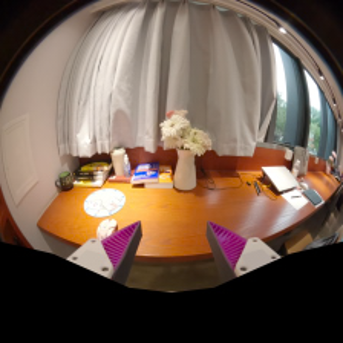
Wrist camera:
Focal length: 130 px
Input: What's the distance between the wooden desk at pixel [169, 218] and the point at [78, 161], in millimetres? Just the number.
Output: 792
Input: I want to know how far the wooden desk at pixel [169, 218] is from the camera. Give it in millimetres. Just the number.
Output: 514
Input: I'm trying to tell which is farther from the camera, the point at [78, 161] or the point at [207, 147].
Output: point at [78, 161]
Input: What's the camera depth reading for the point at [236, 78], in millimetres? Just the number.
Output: 553
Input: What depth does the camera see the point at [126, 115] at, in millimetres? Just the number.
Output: 625
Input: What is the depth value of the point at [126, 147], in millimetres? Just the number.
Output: 753
